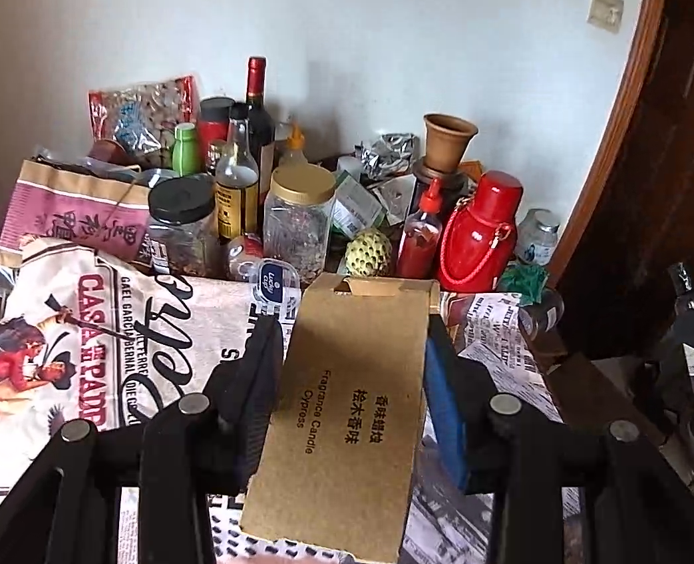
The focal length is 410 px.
- Check whether the spot at pixel 340,7 lies at a greater depth than the spot at pixel 681,378.
= No
- Can you tell how far the spot at pixel 490,62 is from the camera, in cm? A rough figure will do.
= 69
- How far away from the viewer does the spot at pixel 322,64 sit, in cm? A rough figure will do.
= 68
- What's the depth to the spot at pixel 102,345, in cm? A rough figure will do.
= 45
- How long would a straight line from the spot at pixel 102,345 to the spot at pixel 490,62 be, in cm? A rough figure will do.
= 82
- From the spot at pixel 555,38, how far is the spot at pixel 392,235, in cm? A rough figure will do.
= 53
- The spot at pixel 322,64 is how far from the spot at pixel 681,378, in cm? A rough figure will do.
= 175
